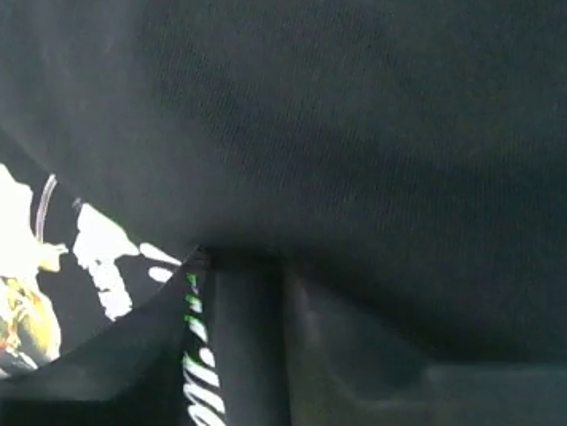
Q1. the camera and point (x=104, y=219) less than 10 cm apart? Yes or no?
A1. No.

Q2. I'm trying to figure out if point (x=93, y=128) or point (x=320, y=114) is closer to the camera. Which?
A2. point (x=320, y=114)

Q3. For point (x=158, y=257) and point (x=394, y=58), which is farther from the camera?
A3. point (x=158, y=257)

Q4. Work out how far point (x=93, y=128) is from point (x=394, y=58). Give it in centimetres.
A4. 8.5

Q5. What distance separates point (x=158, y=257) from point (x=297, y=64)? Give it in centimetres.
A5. 8.7

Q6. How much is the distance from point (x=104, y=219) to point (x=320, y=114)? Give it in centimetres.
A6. 9.4

